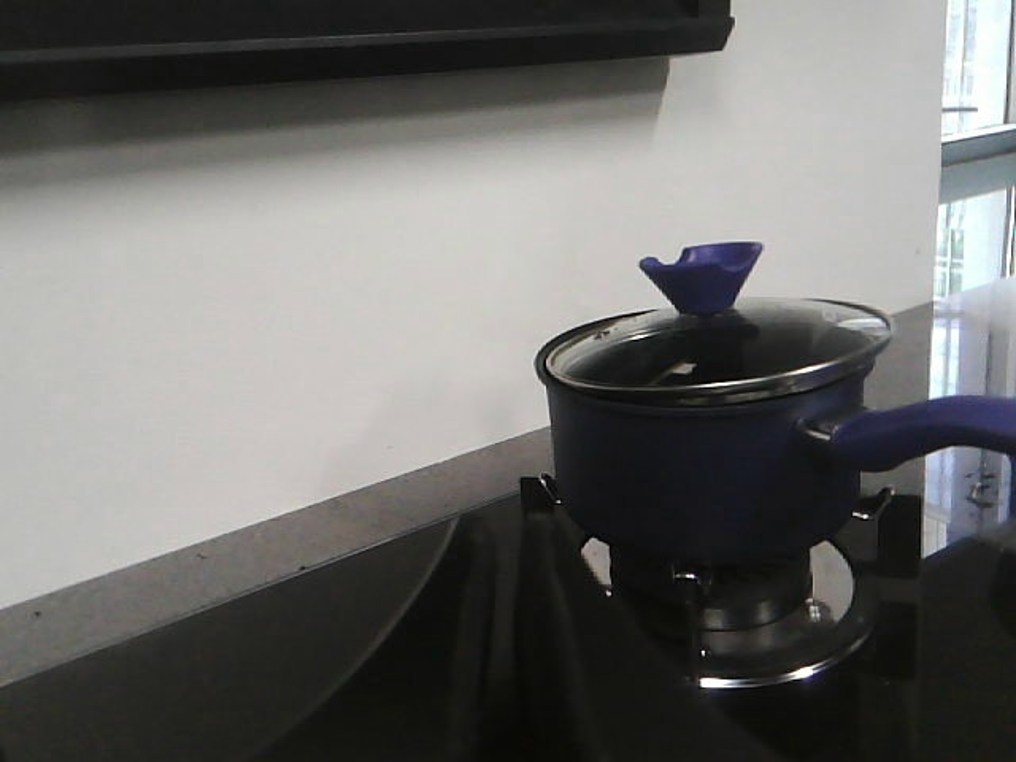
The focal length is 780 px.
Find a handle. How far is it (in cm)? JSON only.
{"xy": [877, 440], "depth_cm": 31.2}
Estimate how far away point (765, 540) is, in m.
0.349
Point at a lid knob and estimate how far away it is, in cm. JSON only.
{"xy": [704, 281], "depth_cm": 37.1}
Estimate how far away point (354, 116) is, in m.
0.551
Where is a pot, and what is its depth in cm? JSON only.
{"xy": [715, 432], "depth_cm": 33.4}
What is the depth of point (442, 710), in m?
0.067
